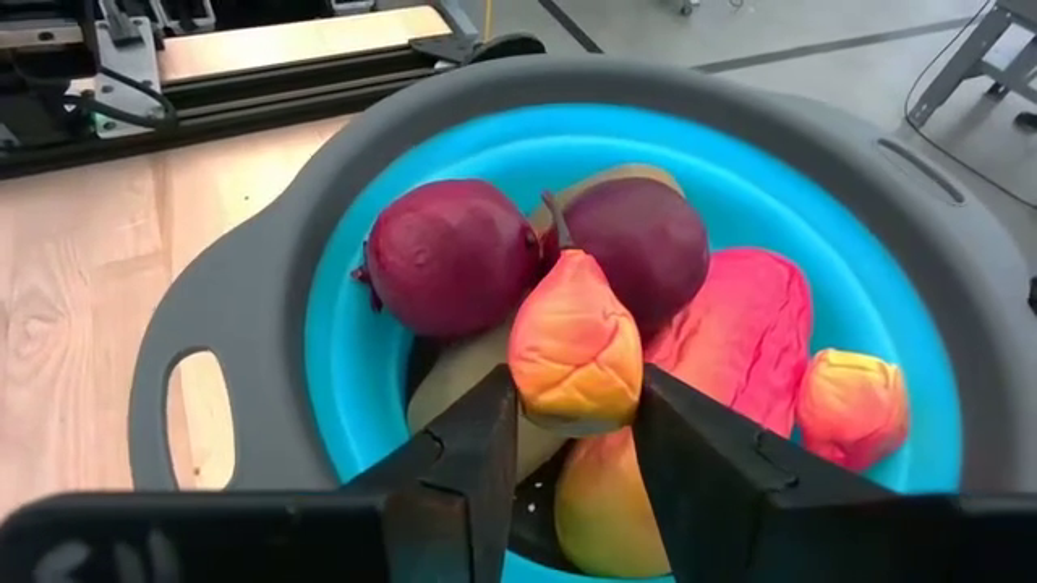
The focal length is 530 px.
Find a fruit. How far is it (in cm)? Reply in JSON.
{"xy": [451, 250], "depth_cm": 13.8}
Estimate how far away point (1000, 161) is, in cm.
202.6
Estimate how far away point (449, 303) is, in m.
0.140
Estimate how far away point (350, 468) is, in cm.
12.3
